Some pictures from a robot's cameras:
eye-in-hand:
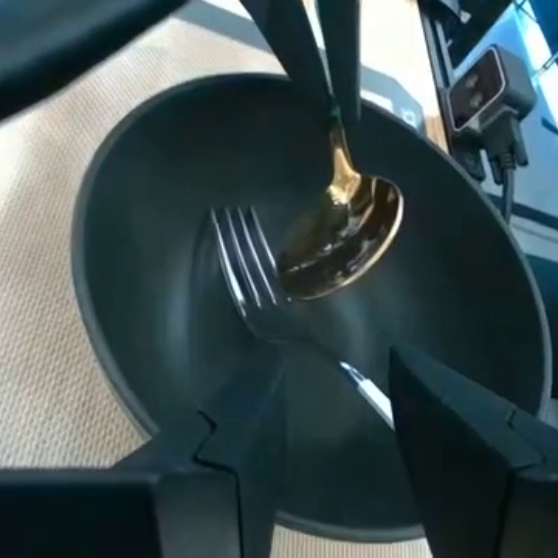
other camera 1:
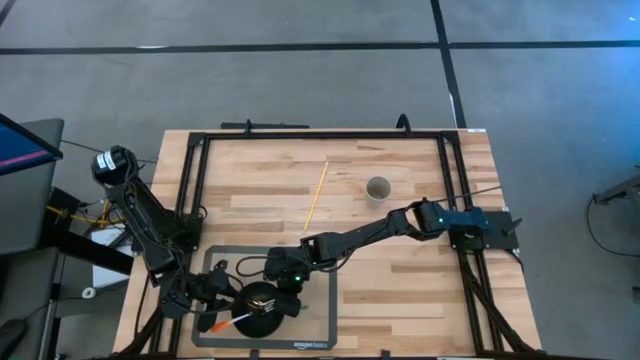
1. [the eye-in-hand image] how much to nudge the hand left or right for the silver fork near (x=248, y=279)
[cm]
Around 3.1 centimetres to the left.
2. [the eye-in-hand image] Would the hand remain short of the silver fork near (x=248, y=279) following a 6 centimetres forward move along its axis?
Yes
